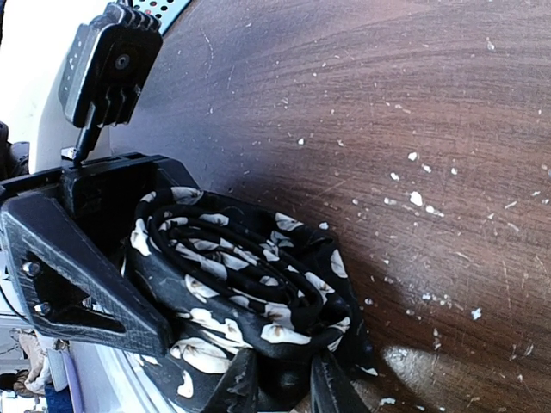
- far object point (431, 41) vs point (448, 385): Point (431, 41)
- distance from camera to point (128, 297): 8.4 centimeters
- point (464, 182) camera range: 8.3 centimeters
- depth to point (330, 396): 6.3 centimeters
